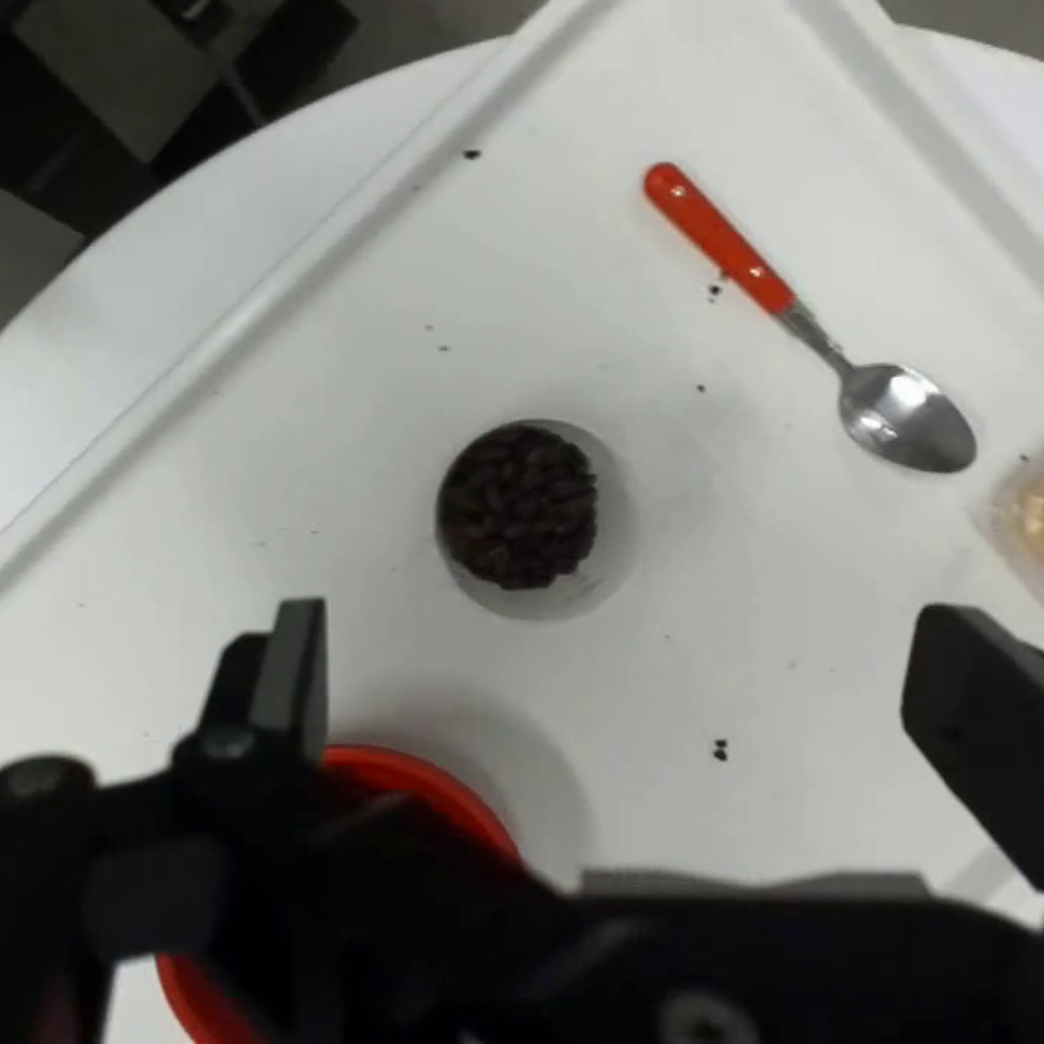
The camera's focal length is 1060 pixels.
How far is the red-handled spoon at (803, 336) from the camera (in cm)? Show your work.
Real span ≈ 16.4 cm
Edges: (689, 239), (961, 469)
Apparent span = √((961 − 689)² + (469 − 239)²) = 356 px
Depth = focal length × real span / apparent span = 1060 × 16.4 / 356 = 48.8 cm
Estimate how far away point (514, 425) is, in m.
0.450
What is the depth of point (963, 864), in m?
0.520
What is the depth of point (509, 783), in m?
0.513
